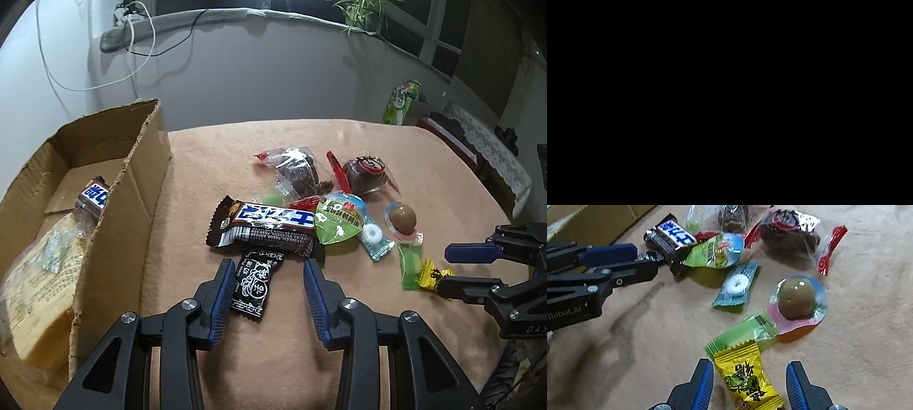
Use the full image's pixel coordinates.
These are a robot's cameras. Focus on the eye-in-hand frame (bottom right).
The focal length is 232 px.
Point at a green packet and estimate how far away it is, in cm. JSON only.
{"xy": [742, 335], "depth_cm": 14.8}
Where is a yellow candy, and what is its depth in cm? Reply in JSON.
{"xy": [749, 387], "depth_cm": 12.4}
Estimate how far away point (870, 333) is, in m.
0.14
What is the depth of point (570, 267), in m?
0.16
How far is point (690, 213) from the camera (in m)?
0.23
